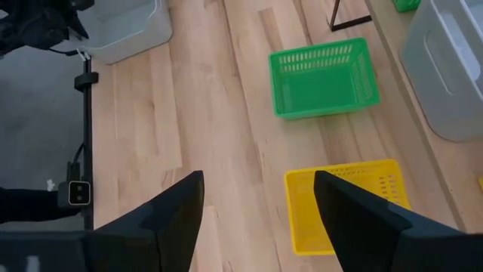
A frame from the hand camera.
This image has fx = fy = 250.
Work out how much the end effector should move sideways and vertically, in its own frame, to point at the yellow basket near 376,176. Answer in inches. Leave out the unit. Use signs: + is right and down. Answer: 7.8, 5.1
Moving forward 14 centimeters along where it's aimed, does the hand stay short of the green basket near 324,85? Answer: yes
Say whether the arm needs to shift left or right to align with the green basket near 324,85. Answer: right
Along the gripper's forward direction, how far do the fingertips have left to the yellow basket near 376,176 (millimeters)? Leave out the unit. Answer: 232
